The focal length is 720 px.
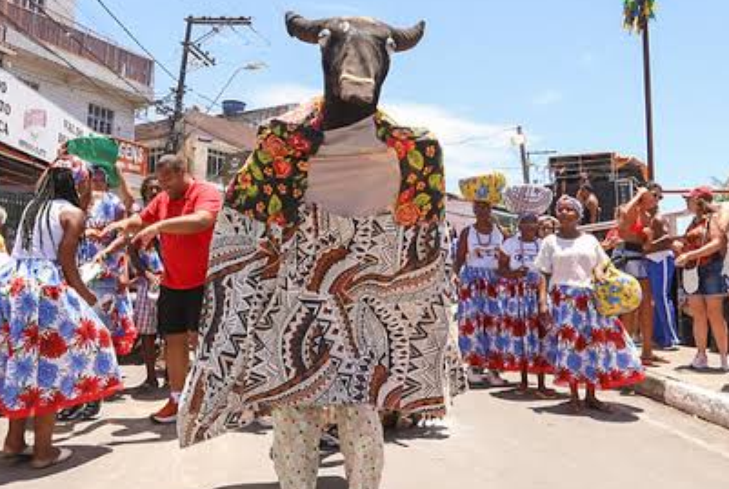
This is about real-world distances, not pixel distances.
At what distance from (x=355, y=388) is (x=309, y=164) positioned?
2.82ft

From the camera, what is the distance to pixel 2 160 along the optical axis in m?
15.5

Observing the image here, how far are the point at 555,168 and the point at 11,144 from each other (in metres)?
14.9

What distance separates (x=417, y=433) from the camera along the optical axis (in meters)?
4.88

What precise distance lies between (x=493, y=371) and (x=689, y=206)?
10.3 feet

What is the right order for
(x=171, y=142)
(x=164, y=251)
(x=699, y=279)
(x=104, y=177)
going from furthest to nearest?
(x=171, y=142)
(x=699, y=279)
(x=104, y=177)
(x=164, y=251)

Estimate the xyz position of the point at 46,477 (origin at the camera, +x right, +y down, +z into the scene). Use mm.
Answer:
(-1703, 1243, 3803)

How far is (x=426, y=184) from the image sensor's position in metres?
2.85

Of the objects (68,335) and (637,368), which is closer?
(68,335)

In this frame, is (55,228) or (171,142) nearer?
(55,228)

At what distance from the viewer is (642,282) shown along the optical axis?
26.7ft

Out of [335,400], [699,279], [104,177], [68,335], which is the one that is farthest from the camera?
[699,279]

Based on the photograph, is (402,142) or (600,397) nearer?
(402,142)

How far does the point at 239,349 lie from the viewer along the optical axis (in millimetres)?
2781

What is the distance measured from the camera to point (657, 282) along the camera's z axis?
8.43 m

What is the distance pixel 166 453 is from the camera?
4.22m

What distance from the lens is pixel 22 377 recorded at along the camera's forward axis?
3.76 metres

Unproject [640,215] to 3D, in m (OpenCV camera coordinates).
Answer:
(3.00, -0.32, 7.96)

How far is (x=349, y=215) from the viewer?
2.79m

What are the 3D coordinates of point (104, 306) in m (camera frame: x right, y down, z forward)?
(-2.24, 0.53, 6.09)

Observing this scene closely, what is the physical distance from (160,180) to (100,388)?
1.60 metres

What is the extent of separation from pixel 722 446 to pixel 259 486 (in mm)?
3267

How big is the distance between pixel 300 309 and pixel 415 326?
469 millimetres
